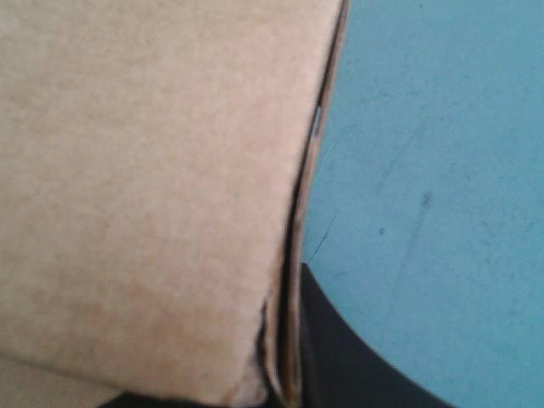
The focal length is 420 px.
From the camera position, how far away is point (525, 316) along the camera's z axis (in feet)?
0.881

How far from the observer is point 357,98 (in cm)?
29.2

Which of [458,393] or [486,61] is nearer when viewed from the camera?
[458,393]

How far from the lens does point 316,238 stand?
0.905 feet

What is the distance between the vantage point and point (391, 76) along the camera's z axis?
0.967 feet

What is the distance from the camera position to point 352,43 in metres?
0.298

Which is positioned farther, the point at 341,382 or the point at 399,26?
the point at 399,26

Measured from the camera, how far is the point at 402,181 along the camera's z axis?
0.282m

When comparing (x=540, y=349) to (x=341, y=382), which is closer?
(x=341, y=382)

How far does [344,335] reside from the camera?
0.085m

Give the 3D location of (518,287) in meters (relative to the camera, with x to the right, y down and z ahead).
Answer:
(0.156, 0.052, 0.271)

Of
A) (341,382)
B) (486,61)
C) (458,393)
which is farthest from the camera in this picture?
(486,61)

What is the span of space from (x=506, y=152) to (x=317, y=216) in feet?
0.444

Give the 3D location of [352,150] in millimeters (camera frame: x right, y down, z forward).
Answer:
(55, -37, 286)

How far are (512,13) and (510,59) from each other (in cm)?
3.7

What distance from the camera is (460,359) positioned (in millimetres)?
264

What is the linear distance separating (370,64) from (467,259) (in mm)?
147

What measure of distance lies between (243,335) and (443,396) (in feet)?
0.748

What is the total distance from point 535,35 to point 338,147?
167 millimetres

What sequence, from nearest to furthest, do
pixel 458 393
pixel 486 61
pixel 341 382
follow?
1. pixel 341 382
2. pixel 458 393
3. pixel 486 61

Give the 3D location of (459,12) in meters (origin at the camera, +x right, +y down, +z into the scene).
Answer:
(0.136, -0.139, 0.303)

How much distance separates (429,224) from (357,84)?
0.353ft

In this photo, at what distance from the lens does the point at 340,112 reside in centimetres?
29.0
